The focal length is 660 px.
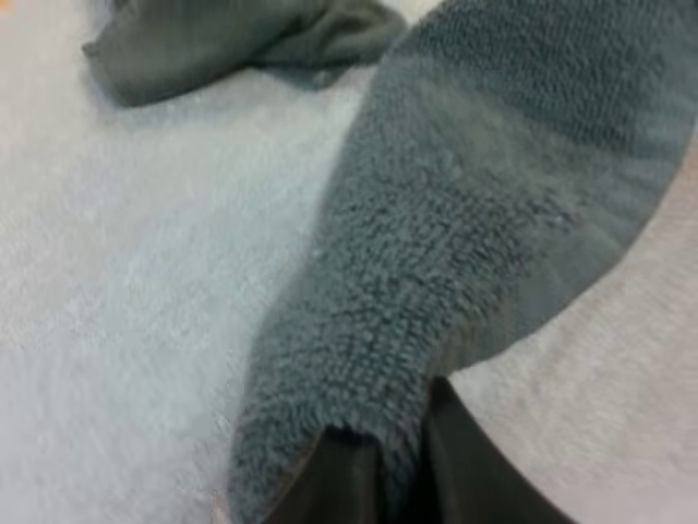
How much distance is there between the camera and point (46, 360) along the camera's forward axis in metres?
0.398

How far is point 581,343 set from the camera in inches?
15.90

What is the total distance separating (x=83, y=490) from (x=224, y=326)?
0.117 meters

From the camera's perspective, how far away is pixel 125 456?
0.375m

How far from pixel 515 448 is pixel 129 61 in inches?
14.12

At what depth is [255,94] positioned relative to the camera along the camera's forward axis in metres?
0.484

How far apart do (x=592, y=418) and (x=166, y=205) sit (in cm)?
29.9

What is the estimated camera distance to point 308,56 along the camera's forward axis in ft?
1.566

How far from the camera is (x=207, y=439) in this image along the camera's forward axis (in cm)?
37.9

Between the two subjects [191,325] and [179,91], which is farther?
[179,91]

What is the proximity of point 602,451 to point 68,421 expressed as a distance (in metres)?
0.304

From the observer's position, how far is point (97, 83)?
0.485m

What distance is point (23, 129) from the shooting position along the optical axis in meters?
0.468

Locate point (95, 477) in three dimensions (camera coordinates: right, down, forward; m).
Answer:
(-0.148, 0.113, 0.370)

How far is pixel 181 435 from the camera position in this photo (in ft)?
1.247

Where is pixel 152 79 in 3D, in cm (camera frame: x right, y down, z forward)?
(-14.7, -13.5, 46.6)

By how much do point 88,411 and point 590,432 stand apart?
0.288 metres

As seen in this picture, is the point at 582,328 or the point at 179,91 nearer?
the point at 582,328

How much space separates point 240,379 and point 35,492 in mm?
124

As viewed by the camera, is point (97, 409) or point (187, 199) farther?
point (187, 199)

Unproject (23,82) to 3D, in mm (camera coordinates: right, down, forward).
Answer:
(-246, -139, 486)
